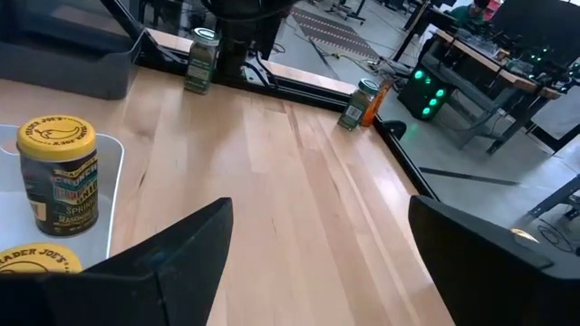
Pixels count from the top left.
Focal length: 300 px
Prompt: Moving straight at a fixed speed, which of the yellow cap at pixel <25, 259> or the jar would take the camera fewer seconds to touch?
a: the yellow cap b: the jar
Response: a

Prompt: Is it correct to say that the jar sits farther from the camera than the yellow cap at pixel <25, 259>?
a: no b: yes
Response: b

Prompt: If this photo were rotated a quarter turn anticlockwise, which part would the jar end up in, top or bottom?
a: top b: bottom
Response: b

